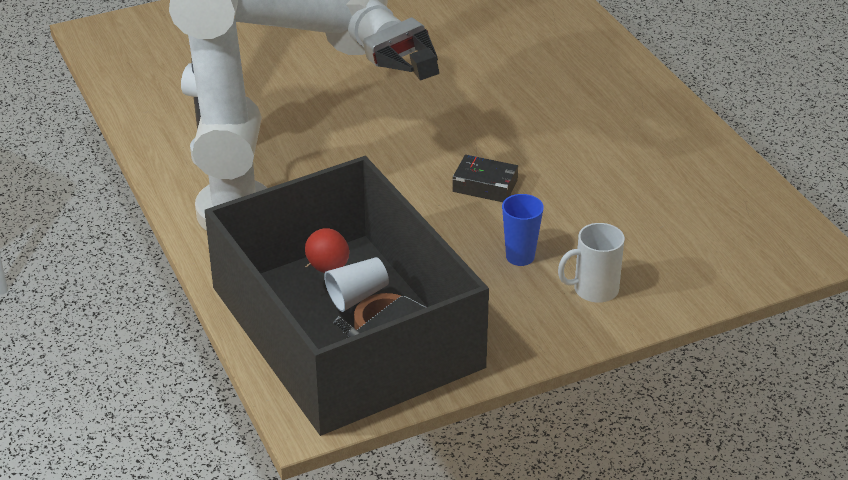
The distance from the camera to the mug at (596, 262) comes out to 8.5ft.
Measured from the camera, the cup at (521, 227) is 8.7ft away.
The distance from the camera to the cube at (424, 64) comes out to 8.5ft.
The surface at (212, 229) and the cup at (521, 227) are 1.7ft apart.
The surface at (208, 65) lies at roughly 8.4ft from the camera.
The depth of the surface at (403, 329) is 7.7ft.
